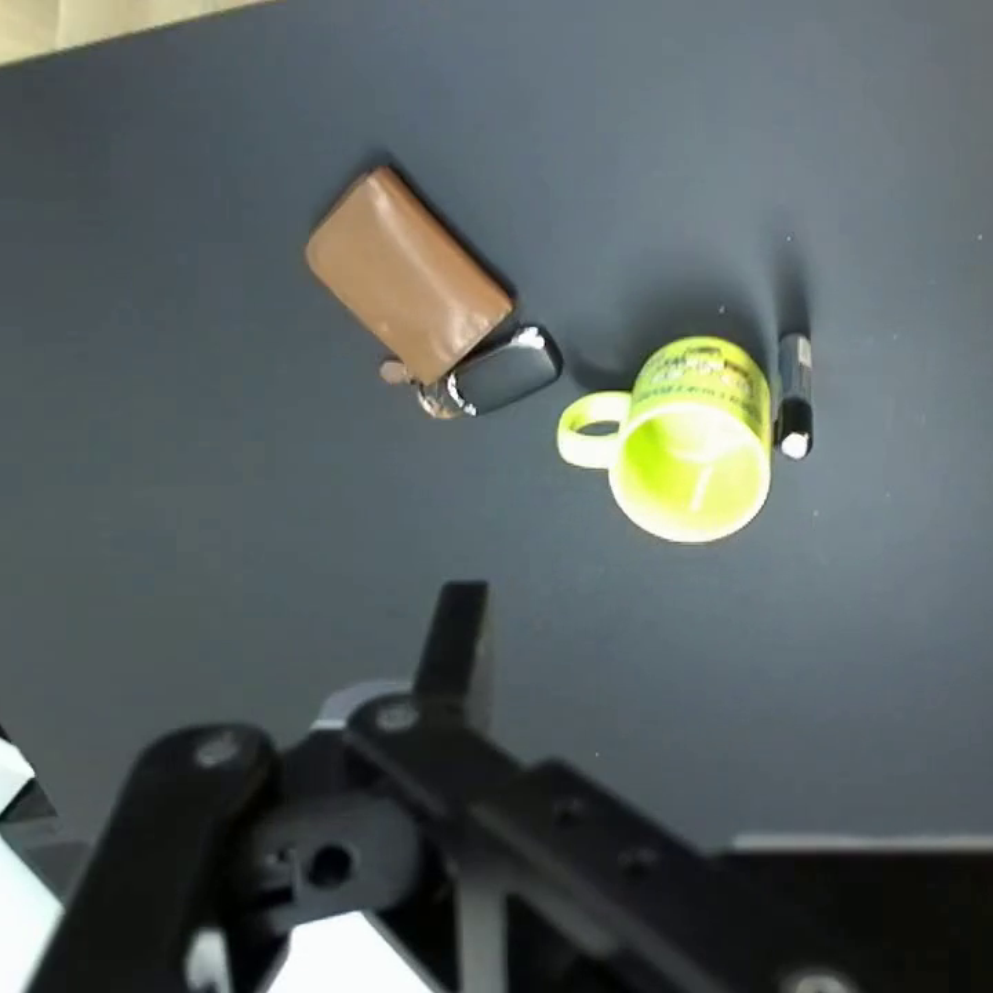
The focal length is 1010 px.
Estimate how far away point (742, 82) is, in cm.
53.0
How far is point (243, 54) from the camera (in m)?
0.57
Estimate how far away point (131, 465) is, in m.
0.73
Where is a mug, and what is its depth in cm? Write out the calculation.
Pixel: (680, 457)
Edges: (639, 377), (734, 531)
Span in the image = sqrt((734 - 639)^2 + (531 - 377)^2) = 181 px
True span ≈ 10.4 cm
Depth = focal length * true span / span in the image = 1010 * 10.4 / 181 = 58.0 cm
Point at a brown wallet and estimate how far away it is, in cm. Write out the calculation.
Pixel: (386, 257)
Edges: (337, 205), (472, 348)
Span in the image = sqrt((472 - 337)^2 + (348 - 205)^2) = 197 px
True span ≈ 11.1 cm
Depth = focal length * true span / span in the image = 1010 * 11.1 / 197 = 56.9 cm
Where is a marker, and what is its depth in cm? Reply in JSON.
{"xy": [797, 346], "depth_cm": 57.2}
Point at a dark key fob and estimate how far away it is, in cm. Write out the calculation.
Pixel: (509, 367)
Edges: (448, 400), (554, 346)
Span in the image = sqrt((554 - 448)^2 + (400 - 346)^2) = 119 px
True span ≈ 7.8 cm
Depth = focal length * true span / span in the image = 1010 * 7.8 / 119 = 66.2 cm
